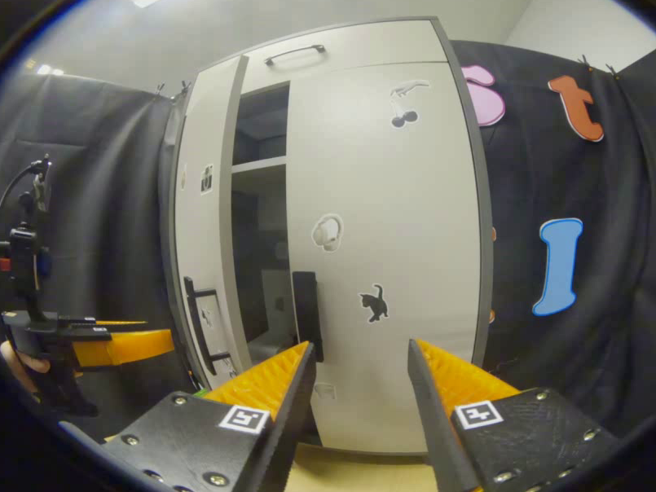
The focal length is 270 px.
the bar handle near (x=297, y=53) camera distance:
359 mm
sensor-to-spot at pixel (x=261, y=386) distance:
98 mm
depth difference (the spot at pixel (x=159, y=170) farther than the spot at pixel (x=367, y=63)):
465 mm
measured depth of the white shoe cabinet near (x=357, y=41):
325 mm
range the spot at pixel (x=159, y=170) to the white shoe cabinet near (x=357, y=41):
816 mm
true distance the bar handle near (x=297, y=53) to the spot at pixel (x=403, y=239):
425 mm
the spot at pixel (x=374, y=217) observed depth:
321 mm
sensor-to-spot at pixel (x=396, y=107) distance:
302 mm
